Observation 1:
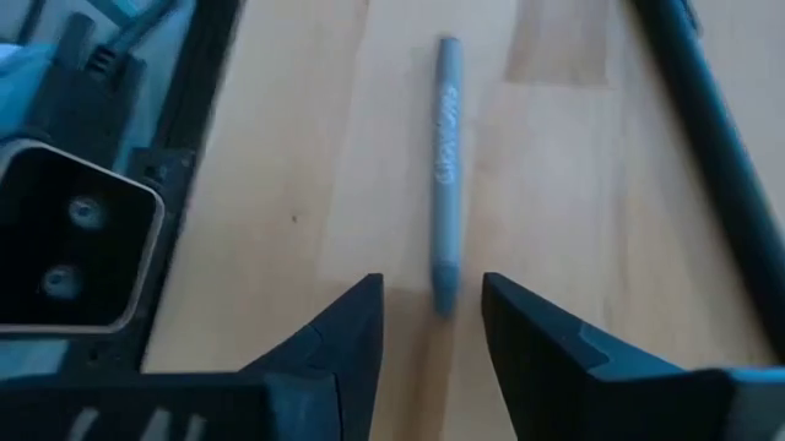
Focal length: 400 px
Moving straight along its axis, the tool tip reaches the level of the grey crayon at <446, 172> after 17 mm.
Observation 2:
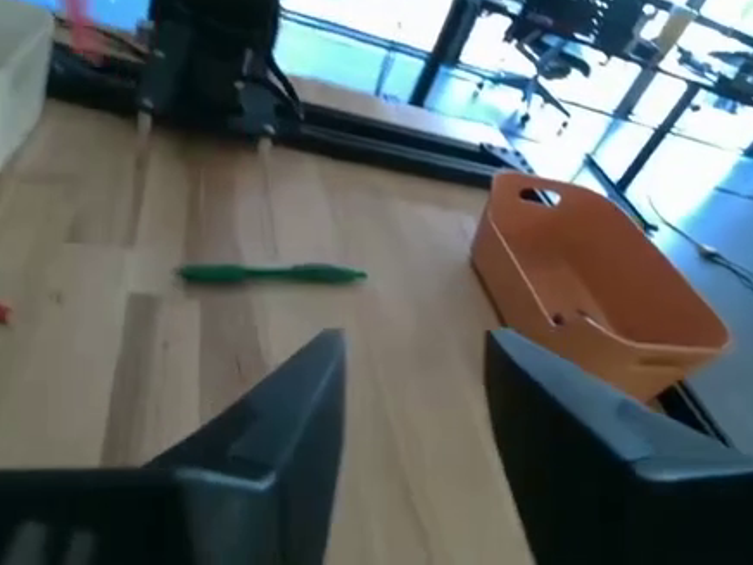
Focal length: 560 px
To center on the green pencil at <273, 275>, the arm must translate left.
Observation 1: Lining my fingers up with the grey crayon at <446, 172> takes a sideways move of 3 mm to the right.
